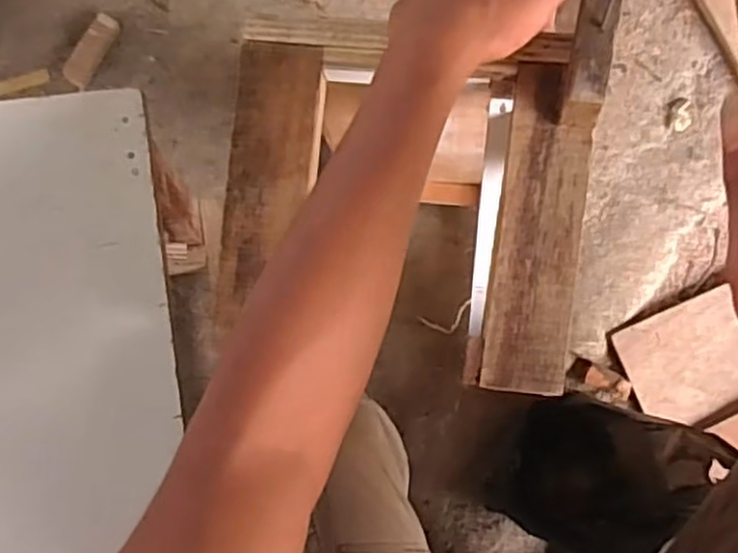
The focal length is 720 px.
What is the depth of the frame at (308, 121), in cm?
44.6
